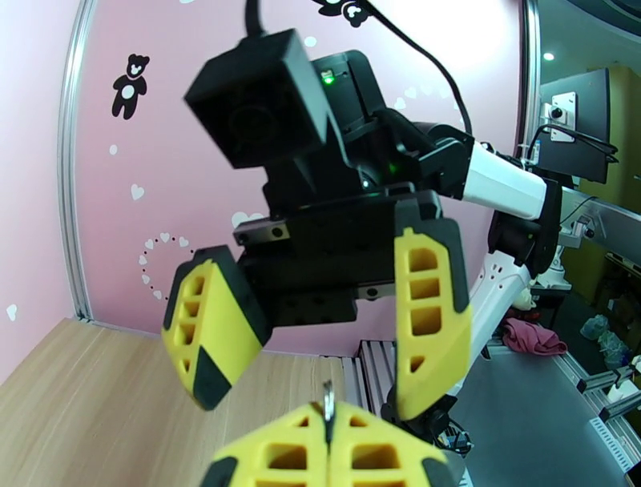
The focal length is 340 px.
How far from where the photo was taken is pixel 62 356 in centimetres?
49.8

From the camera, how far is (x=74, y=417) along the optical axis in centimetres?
37.1

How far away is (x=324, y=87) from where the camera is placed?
0.18 m

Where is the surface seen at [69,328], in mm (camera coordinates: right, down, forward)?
(-618, 185, 592)

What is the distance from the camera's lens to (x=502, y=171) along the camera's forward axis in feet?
1.02

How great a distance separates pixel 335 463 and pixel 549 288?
1315mm

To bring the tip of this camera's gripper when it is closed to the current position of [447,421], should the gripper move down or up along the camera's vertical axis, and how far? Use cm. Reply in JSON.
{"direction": "down", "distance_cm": 20.2}

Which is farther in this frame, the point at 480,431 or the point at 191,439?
the point at 480,431

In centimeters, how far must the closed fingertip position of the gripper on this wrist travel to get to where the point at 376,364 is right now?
60.6

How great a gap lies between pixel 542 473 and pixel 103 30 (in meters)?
1.25

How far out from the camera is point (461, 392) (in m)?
0.58

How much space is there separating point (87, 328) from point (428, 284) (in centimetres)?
79.8

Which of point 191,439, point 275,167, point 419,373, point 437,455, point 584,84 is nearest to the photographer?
point 437,455

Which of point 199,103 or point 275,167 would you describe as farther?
point 275,167

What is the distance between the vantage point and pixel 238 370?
14.9 cm

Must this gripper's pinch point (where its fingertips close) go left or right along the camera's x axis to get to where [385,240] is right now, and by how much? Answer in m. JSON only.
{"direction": "right", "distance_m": 0.024}

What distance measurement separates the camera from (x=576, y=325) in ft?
7.61

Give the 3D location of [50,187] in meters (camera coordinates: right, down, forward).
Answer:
(-0.653, -0.149, 0.556)

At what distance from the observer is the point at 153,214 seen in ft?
2.11

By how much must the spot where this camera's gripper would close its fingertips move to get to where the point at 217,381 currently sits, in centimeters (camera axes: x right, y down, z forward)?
(-5.0, 0.8, 4.1)

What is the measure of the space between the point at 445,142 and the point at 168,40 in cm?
61.9

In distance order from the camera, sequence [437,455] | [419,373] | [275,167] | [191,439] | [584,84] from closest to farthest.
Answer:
[437,455] → [419,373] → [275,167] → [191,439] → [584,84]

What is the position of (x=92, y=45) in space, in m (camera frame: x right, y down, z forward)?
(-0.559, -0.486, 0.507)

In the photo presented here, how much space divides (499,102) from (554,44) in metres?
2.77

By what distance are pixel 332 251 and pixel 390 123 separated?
0.368 feet

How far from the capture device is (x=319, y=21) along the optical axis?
1.718 feet

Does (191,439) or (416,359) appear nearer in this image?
(416,359)
